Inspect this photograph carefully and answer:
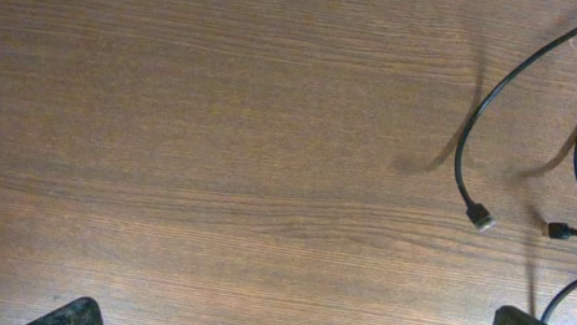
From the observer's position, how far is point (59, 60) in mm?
421

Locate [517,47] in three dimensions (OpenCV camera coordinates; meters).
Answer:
(0.226, -0.113, 0.393)

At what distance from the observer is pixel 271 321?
38.4 centimetres

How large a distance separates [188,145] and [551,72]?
0.364m

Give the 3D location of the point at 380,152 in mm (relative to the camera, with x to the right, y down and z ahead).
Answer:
(90, -9, 392)

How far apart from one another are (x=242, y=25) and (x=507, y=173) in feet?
0.981

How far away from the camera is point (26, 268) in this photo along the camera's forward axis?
40.3 cm

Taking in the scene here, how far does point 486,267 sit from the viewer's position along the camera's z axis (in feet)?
1.232

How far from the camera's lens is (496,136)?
1.268 feet

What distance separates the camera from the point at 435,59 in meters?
0.397

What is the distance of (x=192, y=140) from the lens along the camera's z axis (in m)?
0.405

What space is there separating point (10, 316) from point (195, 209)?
0.692ft

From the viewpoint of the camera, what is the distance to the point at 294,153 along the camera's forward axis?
0.397 meters

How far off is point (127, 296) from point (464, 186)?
345 mm

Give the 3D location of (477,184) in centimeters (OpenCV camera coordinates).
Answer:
(18.4, 2.2, 38.3)

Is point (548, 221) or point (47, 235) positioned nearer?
point (548, 221)

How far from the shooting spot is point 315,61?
405 mm

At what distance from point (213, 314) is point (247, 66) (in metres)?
0.245

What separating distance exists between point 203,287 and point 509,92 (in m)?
0.353
